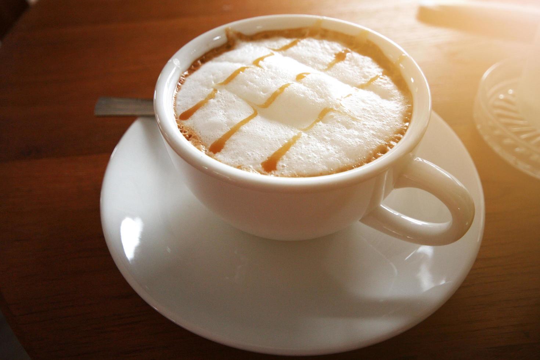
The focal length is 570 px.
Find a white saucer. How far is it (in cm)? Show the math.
Pixel: (279, 272)
Opposite edges: (106, 240), (463, 278)
Apparent size = sqrt((463 - 106)^2 + (278 - 240)^2) = 359 px
Physical size ≈ 13.3 cm
Distance = focal length * physical size / apparent size = 570 * 13.3 / 359 = 21.1 cm
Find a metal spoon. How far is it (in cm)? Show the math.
Pixel: (123, 107)
Opposite edges: (95, 107), (153, 107)
Apparent size = 153 - 95 = 58 px
Physical size ≈ 2.8 cm
Distance = focal length * physical size / apparent size = 570 * 2.8 / 58 = 27.5 cm
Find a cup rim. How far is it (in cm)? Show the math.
Pixel: (270, 180)
Opposite edges: (154, 102), (426, 124)
Apparent size = sqrt((426 - 154)^2 + (124 - 102)^2) = 273 px
Physical size ≈ 9.7 cm
Distance = focal length * physical size / apparent size = 570 * 9.7 / 273 = 20.3 cm
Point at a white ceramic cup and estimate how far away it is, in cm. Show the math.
Pixel: (320, 191)
Opposite edges: (156, 116), (473, 211)
Apparent size = sqrt((473 - 156)^2 + (211 - 116)^2) = 331 px
Physical size ≈ 11.7 cm
Distance = focal length * physical size / apparent size = 570 * 11.7 / 331 = 20.1 cm
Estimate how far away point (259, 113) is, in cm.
21.2
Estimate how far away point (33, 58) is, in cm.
32.7
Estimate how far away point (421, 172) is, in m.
0.202
